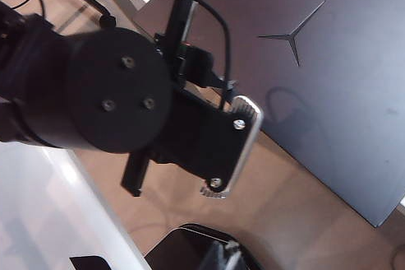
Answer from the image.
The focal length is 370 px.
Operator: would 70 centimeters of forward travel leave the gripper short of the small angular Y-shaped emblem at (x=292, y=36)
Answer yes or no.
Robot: no
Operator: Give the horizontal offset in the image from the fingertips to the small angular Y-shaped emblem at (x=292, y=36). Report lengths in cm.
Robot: Estimate: 4.0 centimeters right.
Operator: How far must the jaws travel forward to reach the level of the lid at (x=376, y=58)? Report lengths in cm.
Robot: Around 26.6 centimeters to go.
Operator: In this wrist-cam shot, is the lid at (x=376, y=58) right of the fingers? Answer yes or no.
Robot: yes
